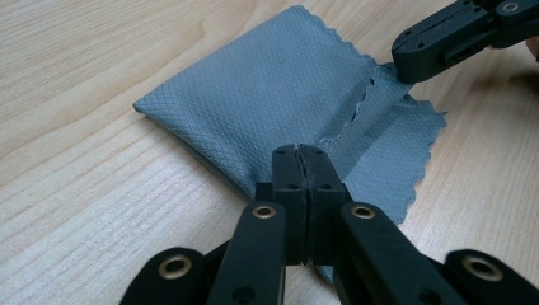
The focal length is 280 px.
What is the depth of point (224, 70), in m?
0.13
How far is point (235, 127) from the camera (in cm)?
11.3
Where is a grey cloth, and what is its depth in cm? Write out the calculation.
Location: (286, 88)
Edge pixels: (207, 57), (413, 190)
Apparent size = sqrt((413 - 207)**2 + (190 - 57)**2) = 245 px
Real size ~ 11.6 cm
Distance = focal length * real size / apparent size = 280 * 11.6 / 245 = 13.3 cm
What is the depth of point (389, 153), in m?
0.14
